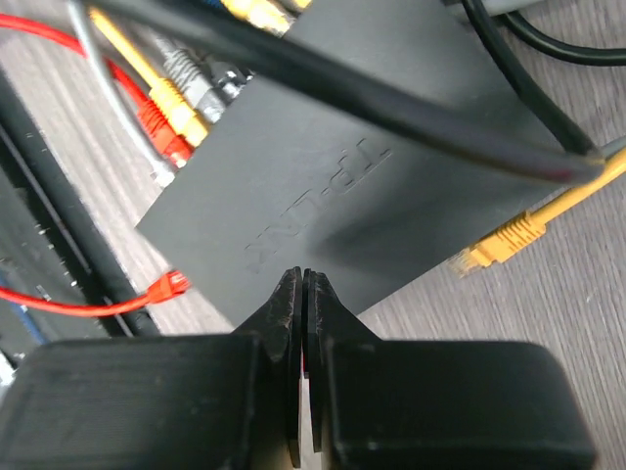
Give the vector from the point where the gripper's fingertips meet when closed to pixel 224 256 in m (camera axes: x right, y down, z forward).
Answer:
(-0.039, -0.008, 0.029)

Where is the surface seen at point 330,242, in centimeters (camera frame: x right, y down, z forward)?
(0.7, 0.3, 16.1)

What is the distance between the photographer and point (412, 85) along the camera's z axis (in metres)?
0.129

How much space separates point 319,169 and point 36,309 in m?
0.241

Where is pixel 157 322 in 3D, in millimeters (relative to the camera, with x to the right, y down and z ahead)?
(-100, 56, 242)

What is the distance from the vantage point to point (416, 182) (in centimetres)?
14.2

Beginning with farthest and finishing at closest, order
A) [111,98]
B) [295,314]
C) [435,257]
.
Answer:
[111,98], [435,257], [295,314]

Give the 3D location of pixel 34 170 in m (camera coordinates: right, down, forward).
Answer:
(-0.176, -0.040, 0.238)

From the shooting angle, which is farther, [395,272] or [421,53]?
[395,272]

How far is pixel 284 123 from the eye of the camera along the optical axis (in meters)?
0.146

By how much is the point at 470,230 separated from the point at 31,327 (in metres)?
0.299

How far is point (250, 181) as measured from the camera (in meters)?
0.160

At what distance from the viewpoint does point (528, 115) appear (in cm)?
12.2

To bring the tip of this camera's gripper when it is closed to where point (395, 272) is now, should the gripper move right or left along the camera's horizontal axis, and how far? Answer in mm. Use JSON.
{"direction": "right", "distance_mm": 36}

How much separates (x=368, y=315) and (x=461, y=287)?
4.9cm

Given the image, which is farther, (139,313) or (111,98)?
(139,313)

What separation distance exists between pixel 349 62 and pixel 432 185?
0.053 metres

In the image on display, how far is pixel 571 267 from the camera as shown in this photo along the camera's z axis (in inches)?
6.61

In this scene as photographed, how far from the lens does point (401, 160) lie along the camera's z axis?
0.460 ft

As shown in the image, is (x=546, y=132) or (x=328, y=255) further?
(x=328, y=255)

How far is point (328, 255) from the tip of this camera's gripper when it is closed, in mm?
19

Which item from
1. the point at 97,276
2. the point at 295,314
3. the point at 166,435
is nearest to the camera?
the point at 166,435

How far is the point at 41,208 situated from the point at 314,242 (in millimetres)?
191

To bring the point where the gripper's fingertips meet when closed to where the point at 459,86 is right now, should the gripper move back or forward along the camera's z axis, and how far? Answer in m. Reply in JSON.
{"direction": "back", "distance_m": 0.024}

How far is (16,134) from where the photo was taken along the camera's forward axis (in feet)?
0.752

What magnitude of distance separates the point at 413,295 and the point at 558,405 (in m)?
0.164

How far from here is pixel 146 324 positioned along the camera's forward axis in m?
0.264
